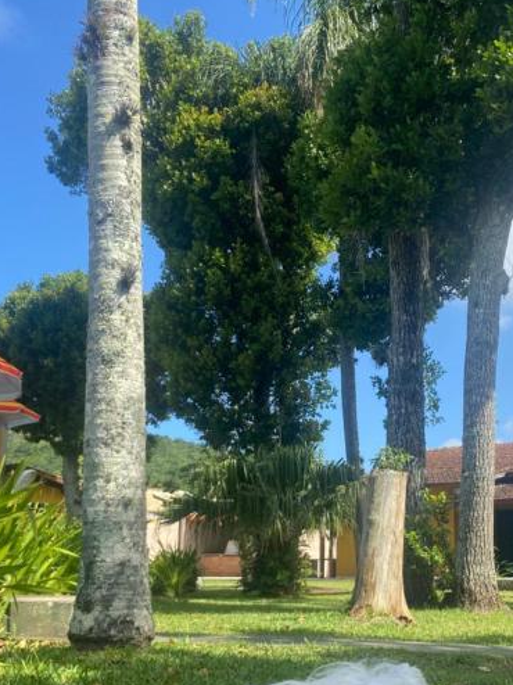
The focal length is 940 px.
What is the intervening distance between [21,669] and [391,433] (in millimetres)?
10190

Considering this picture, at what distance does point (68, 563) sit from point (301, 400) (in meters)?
13.8

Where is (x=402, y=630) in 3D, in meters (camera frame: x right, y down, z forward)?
(1.62, 3.19, 10.16)

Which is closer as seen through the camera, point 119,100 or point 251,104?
point 119,100

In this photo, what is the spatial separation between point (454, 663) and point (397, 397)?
327 inches

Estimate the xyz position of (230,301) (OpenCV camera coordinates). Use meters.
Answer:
(-0.59, -0.93, 22.44)

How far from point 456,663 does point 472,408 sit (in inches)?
288

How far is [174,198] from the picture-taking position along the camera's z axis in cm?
2313

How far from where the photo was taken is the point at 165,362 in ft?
75.5

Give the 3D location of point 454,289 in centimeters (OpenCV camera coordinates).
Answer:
(470, -126, 2250)

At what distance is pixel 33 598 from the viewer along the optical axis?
789 cm

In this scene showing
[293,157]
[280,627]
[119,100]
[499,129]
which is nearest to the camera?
[119,100]

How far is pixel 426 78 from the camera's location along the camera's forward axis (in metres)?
15.0

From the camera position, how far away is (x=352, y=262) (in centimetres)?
2220

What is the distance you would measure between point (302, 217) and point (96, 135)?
15074 millimetres

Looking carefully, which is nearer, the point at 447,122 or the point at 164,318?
the point at 447,122

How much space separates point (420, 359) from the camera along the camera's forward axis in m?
15.8

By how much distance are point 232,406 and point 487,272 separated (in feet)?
31.8

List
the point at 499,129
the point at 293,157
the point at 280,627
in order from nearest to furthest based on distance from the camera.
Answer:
the point at 280,627 < the point at 499,129 < the point at 293,157

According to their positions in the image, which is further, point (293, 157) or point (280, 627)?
point (293, 157)

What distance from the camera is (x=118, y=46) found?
8026 mm

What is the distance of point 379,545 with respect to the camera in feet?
37.4

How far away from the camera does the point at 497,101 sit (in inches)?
553
